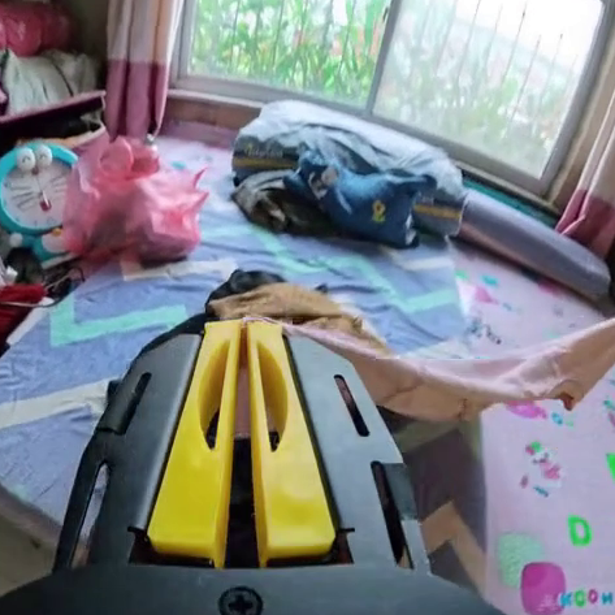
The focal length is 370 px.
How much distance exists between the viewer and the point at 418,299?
1.218 m

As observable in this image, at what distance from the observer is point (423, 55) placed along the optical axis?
6.309 ft

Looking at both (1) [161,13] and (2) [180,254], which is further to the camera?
(1) [161,13]

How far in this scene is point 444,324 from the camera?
114.8cm

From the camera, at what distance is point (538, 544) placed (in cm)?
66.1

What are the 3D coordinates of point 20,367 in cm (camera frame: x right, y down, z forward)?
(-60.6, 12.2, 61.3)

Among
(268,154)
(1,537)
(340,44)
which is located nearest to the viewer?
(1,537)

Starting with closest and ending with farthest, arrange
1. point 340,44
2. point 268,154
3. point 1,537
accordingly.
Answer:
point 1,537
point 268,154
point 340,44

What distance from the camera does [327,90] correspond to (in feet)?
7.018

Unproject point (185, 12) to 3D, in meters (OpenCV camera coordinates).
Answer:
(-0.723, -1.942, 1.843)

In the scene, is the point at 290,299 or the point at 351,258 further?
the point at 351,258

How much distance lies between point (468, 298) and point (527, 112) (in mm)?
1610

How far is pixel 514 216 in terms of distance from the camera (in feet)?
5.666

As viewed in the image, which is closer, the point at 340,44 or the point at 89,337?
the point at 89,337

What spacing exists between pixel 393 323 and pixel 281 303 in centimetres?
47.5

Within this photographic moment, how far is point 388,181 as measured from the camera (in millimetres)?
1359

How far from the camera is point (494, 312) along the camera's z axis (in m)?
1.398

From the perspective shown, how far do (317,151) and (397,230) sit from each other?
0.514 m

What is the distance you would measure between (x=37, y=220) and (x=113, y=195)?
26.0cm

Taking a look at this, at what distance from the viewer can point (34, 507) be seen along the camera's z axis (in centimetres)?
43.2

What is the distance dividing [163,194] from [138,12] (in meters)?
1.518

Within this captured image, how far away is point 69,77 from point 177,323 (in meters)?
1.901

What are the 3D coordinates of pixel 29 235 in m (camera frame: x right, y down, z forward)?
(-0.805, -0.223, 0.859)
